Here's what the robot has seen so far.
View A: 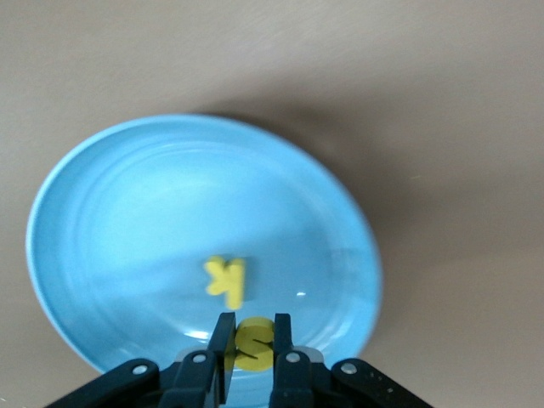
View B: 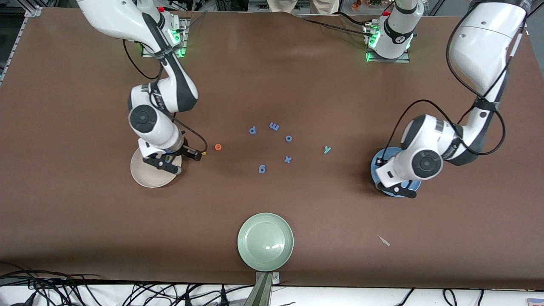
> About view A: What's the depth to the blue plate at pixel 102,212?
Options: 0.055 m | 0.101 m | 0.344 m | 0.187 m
0.187 m
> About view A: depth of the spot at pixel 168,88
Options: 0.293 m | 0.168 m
0.168 m
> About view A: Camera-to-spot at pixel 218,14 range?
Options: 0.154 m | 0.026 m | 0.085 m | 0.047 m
0.154 m
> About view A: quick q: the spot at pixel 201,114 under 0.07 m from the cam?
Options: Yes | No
No
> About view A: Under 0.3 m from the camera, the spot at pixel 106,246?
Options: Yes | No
Yes
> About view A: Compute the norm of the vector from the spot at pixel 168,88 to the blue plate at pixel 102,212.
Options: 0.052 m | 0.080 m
0.080 m
